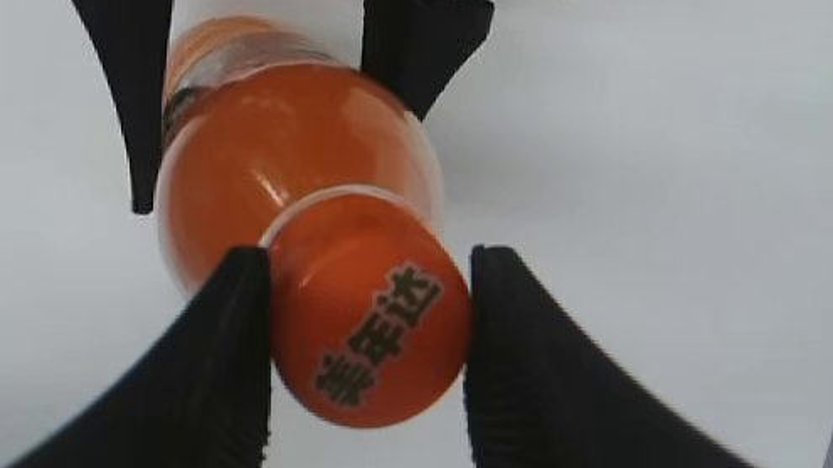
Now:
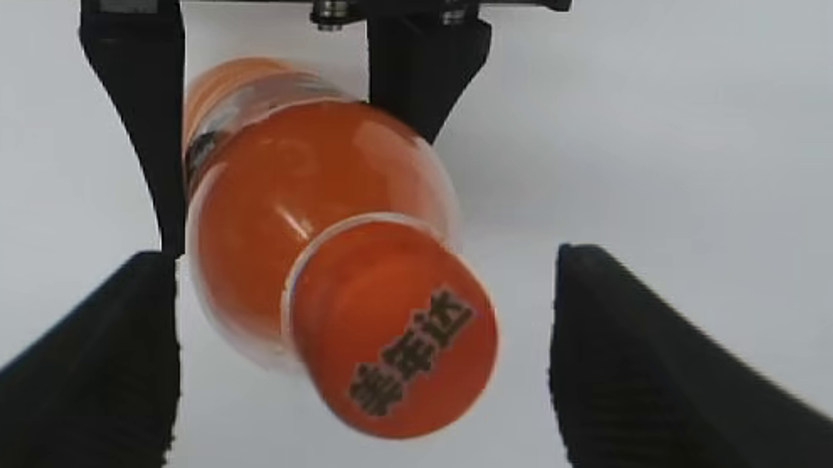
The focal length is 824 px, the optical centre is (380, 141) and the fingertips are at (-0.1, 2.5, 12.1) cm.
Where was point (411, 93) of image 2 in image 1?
[404, 65]
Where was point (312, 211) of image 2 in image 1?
[289, 177]
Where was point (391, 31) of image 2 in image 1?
out of view
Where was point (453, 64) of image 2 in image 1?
[451, 39]
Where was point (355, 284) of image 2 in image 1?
[326, 259]
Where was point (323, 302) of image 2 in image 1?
[292, 275]
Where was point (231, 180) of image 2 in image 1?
[207, 137]
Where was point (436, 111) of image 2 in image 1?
[429, 86]
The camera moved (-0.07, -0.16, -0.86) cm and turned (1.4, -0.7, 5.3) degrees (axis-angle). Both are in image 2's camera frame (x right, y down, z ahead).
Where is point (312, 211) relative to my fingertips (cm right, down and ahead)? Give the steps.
In image 1: (289, 177)
Lens distortion: small
Without the rotation = (289, 177) rotated by (-1.4, 0.7, -5.3) degrees = (304, 205)
Shift in x = 304 − 312 = -8 px, too small to triangulate
Depth by eye ≈ 15.0 cm
Right of the camera = (x − centre x) × depth ÷ focal length = (312 − 380) × 15.0 ÷ 824 = -1.2 cm
Down from the camera = (y − centre y) × depth ÷ focal length = (211 − 141) × 15.0 ÷ 824 = 1.3 cm
Offset = (right, down, depth) − fingertips = (-1.2, 1.3, 15.0) − (-0.1, 2.5, 12.1) = (-1.1, -1.2, 2.9) cm
Would closing now pinch that exact spot? no
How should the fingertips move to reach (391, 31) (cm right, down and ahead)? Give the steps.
In image 1: out of view, so can't triangulate
Depth by eye ≈ 24.4 cm
Right of the camera = (x − centre x) × depth ÷ focal length = (391 − 380) × 24.4 ÷ 824 = 0.3 cm
Down from the camera = (y − centre y) × depth ÷ focal length = (31 − 141) × 24.4 ÷ 824 = -3.3 cm
Offset = (right, down, depth) − fingertips = (0.3, -3.3, 24.4) − (-0.1, 2.5, 12.1) = (0.4, -5.8, 12.3) cm
Would closing now pinch that exact spot? no
